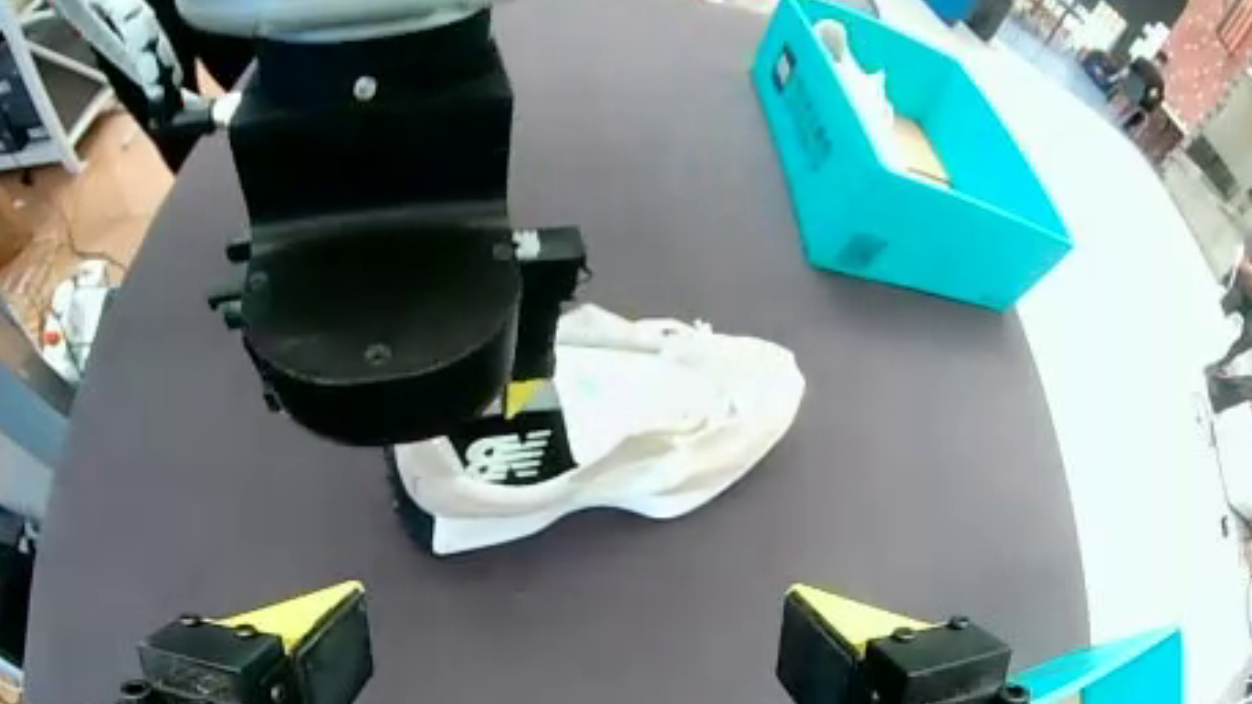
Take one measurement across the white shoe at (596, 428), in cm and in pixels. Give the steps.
True size ≈ 12.2 cm
Endpoints: (577, 309), (609, 504)
Apparent size = √((609 − 577)² + (504 − 309)²) = 198 px
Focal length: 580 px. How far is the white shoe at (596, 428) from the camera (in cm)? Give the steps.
Depth = focal length × true size / apparent size = 580 × 12.2 / 198 = 35.7 cm
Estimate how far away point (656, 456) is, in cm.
33.7
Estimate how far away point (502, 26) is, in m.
0.645
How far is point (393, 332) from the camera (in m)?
0.120
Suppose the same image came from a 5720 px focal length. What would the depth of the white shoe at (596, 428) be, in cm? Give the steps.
Depth = focal length × true size / apparent size = 5720 × 12.2 / 198 = 352.4 cm
